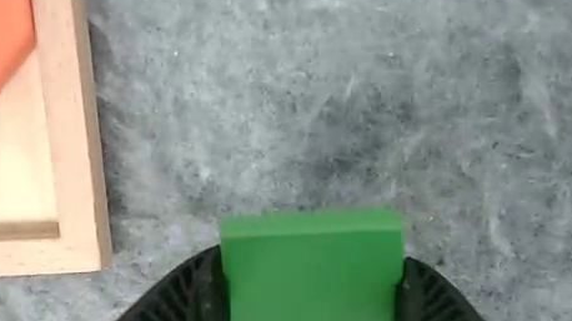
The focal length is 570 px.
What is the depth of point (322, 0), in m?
0.15
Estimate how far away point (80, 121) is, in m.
0.14
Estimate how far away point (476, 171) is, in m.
0.16
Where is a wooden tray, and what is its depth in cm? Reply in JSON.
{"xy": [8, 200], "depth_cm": 15.5}
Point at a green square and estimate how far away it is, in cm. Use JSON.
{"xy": [314, 279], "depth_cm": 12.4}
